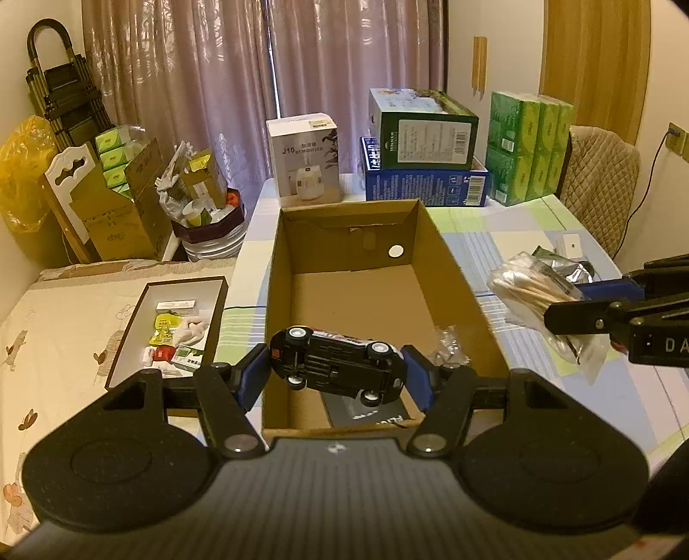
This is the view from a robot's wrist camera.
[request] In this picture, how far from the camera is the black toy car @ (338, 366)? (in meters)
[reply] 0.144 meters
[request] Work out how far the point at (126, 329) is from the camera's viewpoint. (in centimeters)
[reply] 67.3 centimeters
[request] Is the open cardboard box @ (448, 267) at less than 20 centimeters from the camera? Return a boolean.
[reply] false
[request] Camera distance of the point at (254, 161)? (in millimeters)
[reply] 1618 millimeters
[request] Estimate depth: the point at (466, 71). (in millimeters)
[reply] 1068 millimeters
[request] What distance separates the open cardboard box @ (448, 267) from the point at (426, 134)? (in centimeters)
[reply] 33.8 centimeters
